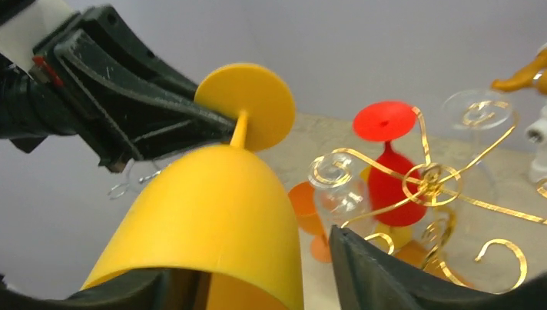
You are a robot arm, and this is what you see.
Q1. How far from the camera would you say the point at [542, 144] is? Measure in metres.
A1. 0.553 metres

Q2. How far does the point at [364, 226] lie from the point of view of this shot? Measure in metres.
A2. 0.404 metres

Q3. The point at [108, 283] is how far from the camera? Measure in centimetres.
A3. 7.8 centimetres

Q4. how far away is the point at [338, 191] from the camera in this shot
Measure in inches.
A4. 14.4 inches

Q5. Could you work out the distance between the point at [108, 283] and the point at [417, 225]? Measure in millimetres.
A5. 680 millimetres

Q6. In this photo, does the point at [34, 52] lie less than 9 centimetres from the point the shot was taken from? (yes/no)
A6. no

